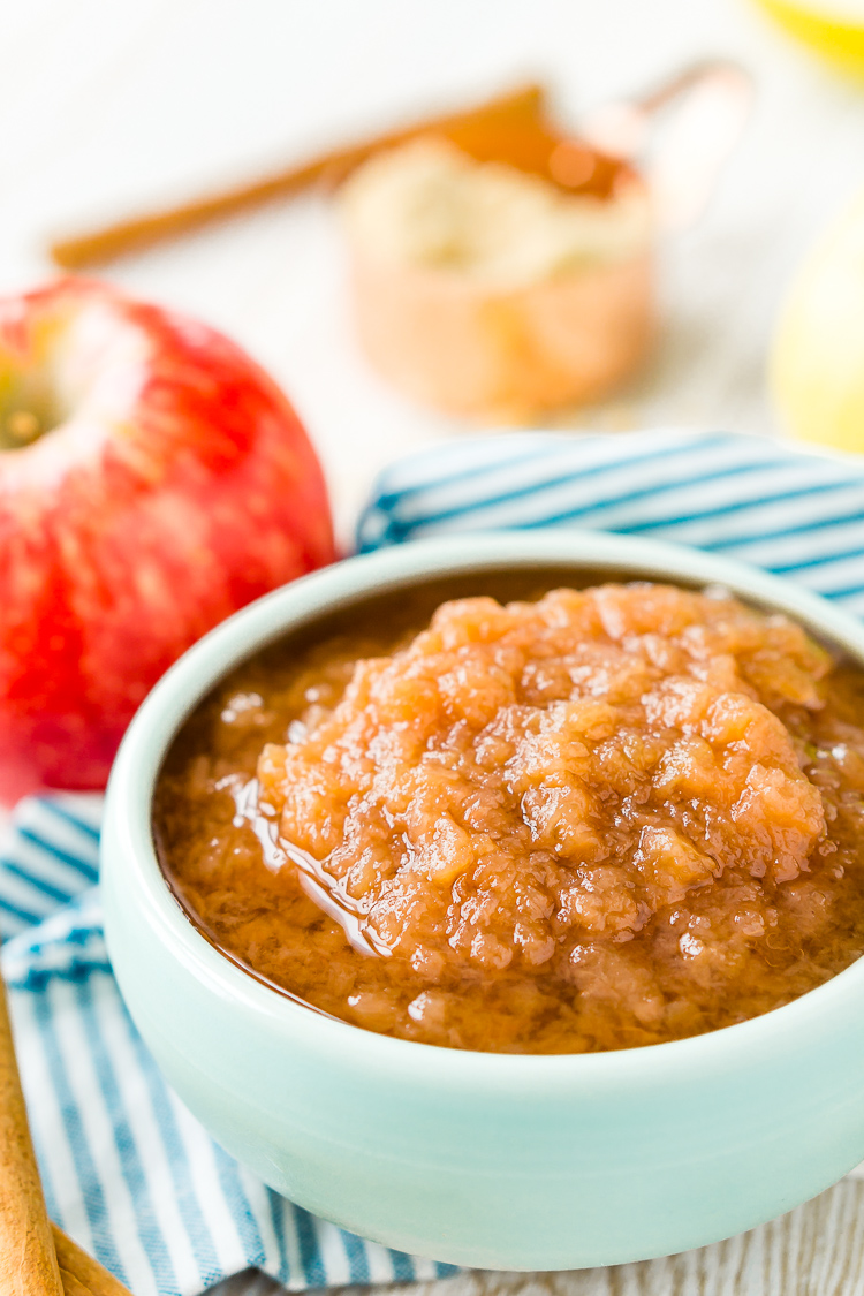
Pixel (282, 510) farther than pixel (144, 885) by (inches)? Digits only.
2.7
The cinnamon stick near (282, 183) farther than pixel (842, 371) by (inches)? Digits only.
5.0
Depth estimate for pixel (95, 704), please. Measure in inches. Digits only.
14.2
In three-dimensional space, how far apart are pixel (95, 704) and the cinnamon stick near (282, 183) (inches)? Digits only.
8.5
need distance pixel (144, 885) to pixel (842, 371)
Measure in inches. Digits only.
7.3
